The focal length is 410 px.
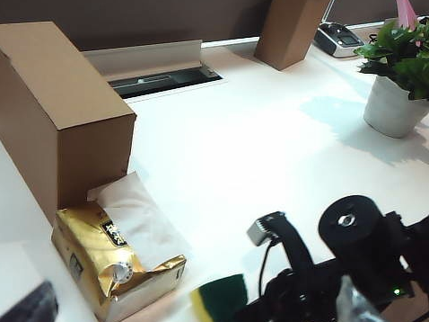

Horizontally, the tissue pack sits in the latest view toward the left.
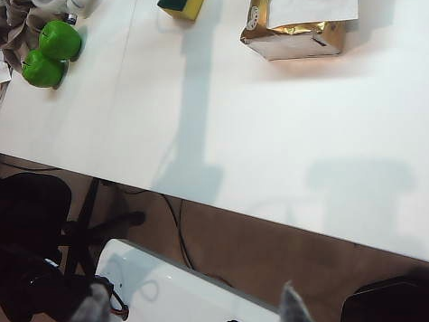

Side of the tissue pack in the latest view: right.
